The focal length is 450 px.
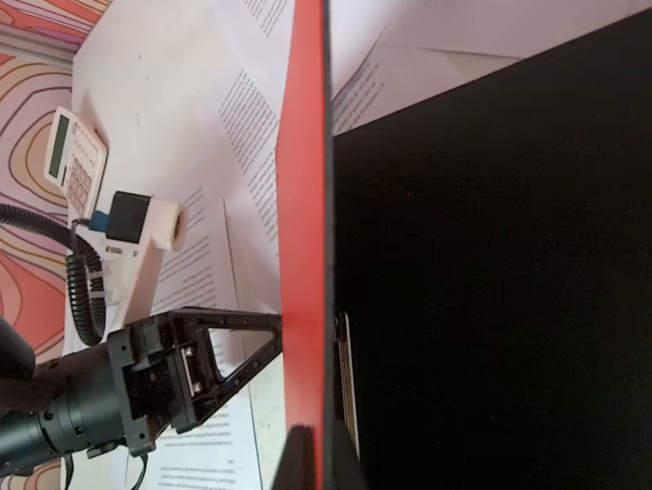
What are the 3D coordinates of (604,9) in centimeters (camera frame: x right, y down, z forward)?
(11.4, -9.1, 17.9)

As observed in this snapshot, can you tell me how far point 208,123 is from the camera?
1.358 ft

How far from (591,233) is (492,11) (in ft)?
0.357

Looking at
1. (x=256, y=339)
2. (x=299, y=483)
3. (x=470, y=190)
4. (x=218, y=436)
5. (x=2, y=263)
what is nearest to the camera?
(x=299, y=483)

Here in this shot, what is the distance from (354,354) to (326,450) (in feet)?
0.687

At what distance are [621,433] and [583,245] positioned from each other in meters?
0.067

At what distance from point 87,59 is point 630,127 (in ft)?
2.590

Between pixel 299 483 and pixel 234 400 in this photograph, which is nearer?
pixel 299 483

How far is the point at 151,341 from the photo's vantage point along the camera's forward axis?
0.887 feet

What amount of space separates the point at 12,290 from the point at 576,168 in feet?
2.782

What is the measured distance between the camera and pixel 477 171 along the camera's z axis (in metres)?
0.220

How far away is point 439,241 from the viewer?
23.6 centimetres

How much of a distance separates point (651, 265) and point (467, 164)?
0.279 ft

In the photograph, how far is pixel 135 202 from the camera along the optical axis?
0.297 metres

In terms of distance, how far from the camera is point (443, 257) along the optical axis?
23.4 centimetres

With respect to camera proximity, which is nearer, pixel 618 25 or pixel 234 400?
pixel 618 25

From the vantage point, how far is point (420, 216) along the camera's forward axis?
0.244 metres

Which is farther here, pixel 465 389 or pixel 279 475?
pixel 465 389

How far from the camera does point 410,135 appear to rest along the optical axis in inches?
9.79

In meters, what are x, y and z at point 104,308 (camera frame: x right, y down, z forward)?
(-0.151, 0.039, 0.308)

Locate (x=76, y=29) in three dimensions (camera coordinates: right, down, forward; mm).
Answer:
(-451, -363, 764)

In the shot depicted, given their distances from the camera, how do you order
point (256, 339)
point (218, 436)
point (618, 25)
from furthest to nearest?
point (218, 436) > point (256, 339) > point (618, 25)

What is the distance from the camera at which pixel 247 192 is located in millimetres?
363
